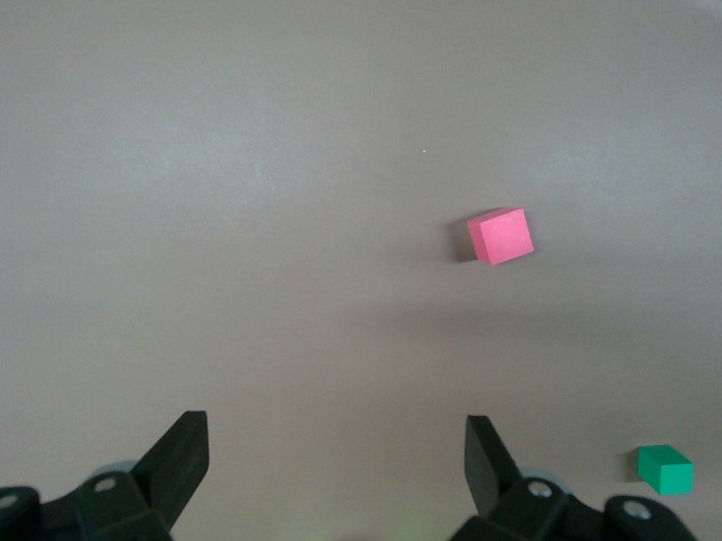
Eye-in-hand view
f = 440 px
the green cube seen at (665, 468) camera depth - 0.642 metres
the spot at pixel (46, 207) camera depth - 0.599 metres
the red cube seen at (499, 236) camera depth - 0.565 metres
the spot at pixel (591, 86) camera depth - 0.594 metres
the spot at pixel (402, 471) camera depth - 0.686 metres
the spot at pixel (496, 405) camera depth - 0.671 metres
